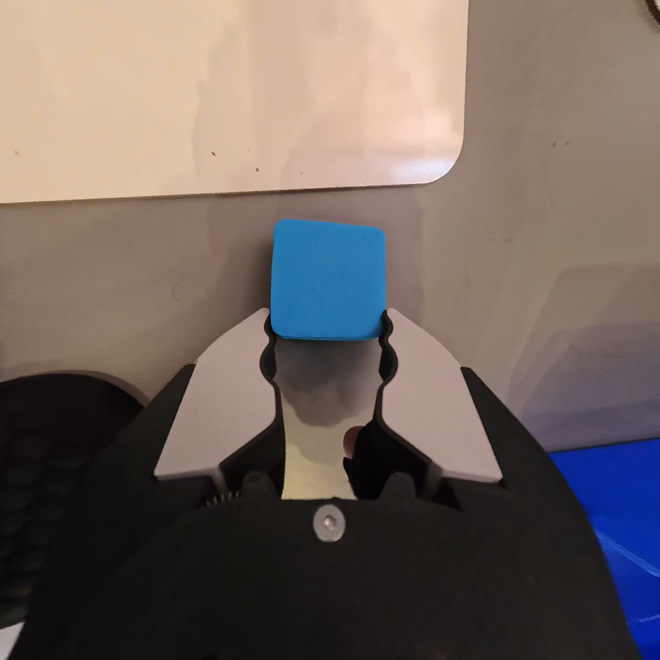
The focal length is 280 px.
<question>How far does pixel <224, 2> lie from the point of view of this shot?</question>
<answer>Looks like 11.3 cm.</answer>
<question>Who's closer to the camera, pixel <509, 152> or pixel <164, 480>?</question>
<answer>Pixel <164, 480> is nearer the lens.</answer>
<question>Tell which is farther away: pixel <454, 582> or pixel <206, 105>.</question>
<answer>The farther one is pixel <206, 105>.</answer>
